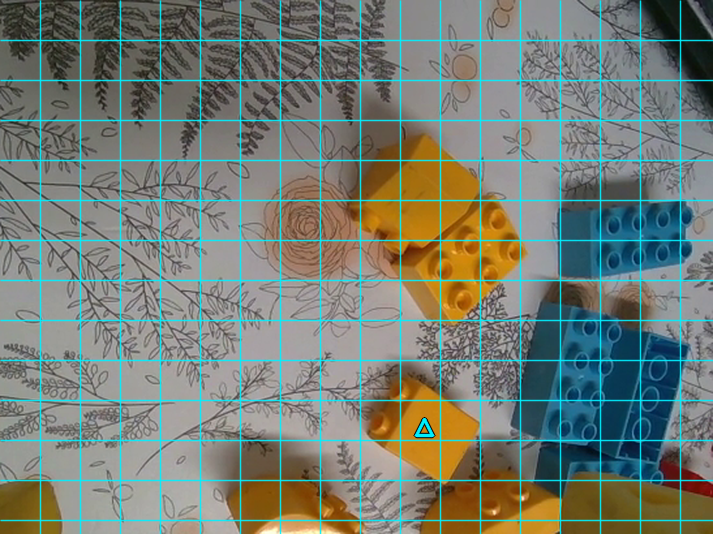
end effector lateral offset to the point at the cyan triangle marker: 5 cm right.
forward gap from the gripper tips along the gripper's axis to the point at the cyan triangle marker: 10 cm.
